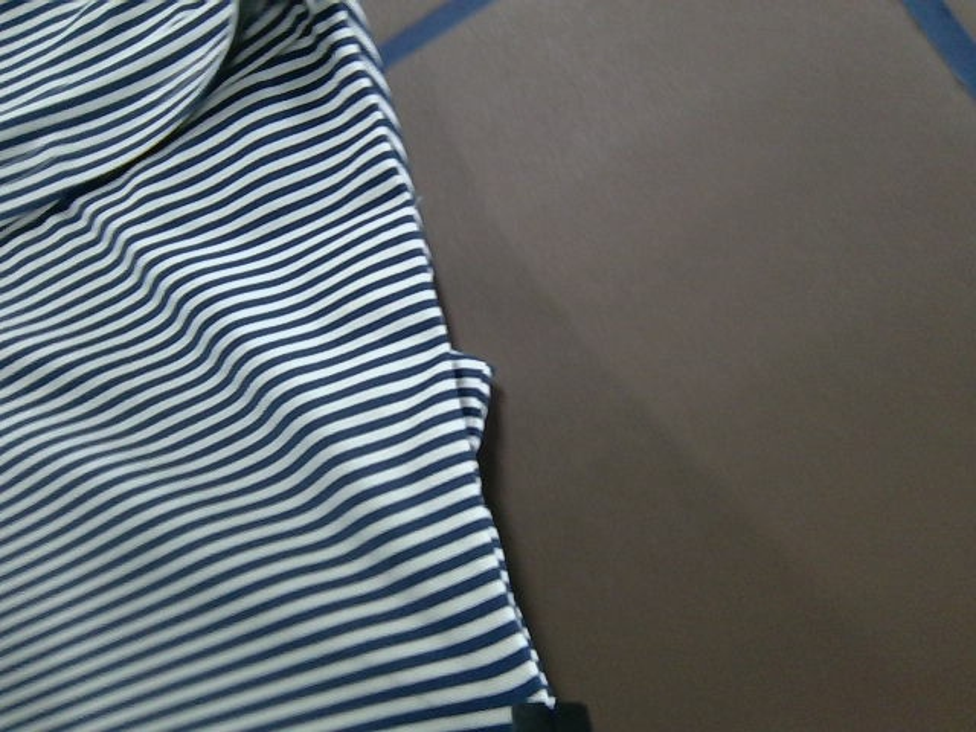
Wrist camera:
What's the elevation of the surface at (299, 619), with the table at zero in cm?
Approx. 1.5 cm
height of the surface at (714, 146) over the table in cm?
Approx. 0.0 cm
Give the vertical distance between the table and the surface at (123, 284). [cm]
Approx. 0.0 cm
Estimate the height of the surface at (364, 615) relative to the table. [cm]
Approx. 1.9 cm
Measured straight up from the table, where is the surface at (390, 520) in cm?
Approx. 2.0 cm
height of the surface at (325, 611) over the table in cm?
Approx. 1.7 cm
